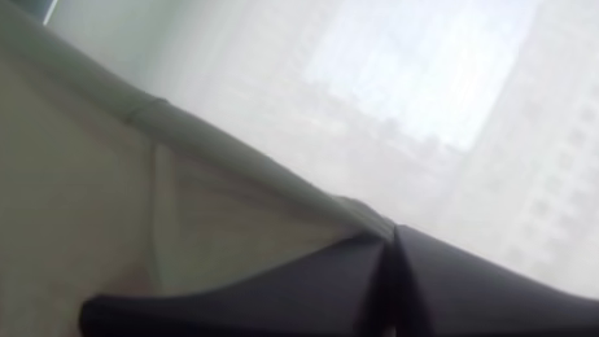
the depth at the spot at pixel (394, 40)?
Approximately 48.8 centimeters

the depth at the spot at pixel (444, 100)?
Approximately 47.0 centimeters

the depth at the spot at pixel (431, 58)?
Approximately 47.4 centimeters

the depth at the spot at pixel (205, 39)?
Approximately 58.6 centimeters

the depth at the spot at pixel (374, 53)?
Approximately 49.9 centimeters

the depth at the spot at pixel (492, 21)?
Approximately 44.5 centimeters

